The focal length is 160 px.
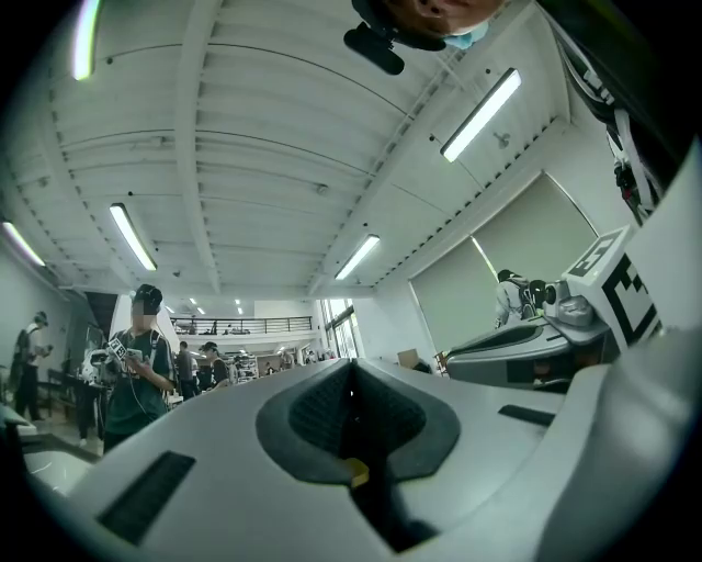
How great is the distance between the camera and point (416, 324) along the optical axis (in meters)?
4.099

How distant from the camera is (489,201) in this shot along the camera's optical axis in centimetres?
258.5

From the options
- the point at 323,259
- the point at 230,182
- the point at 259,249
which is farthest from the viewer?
the point at 323,259

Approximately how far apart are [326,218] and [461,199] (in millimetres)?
2695

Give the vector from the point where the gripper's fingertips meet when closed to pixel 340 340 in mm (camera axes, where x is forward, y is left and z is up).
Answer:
(5586, 390, -2191)

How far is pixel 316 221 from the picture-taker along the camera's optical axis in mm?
2601

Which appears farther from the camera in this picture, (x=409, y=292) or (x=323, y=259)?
(x=409, y=292)

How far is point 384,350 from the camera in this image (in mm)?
4779

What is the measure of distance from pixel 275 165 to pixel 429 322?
444.7 centimetres

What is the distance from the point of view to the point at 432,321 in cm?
387.2

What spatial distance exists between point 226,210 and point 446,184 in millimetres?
3539

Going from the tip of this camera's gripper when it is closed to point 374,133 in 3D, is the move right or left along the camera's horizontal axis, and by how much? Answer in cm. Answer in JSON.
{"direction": "right", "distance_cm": 26.5}

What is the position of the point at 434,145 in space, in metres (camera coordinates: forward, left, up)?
(1.782, -1.158, 1.841)

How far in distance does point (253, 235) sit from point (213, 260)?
1001mm

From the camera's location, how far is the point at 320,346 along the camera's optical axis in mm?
5033

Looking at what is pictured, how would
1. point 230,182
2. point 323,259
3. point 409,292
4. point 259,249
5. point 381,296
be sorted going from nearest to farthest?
1. point 230,182
2. point 259,249
3. point 323,259
4. point 409,292
5. point 381,296

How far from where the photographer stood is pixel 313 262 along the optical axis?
360.5cm

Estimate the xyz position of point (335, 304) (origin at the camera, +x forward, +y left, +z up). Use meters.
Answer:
(5.883, 0.582, -0.952)

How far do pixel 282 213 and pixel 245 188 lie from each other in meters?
0.651

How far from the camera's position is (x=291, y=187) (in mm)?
1949

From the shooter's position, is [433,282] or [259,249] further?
[433,282]

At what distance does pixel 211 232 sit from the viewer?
6.901 ft

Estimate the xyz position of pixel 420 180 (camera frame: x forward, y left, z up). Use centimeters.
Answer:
(229.3, -110.0, 155.2)

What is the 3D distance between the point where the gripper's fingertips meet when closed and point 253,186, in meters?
2.402

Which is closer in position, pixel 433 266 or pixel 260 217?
pixel 260 217

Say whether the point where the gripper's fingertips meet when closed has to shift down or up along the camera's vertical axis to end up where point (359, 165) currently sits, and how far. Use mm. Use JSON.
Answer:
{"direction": "up", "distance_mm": 1527}

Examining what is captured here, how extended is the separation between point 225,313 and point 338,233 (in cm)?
449.1
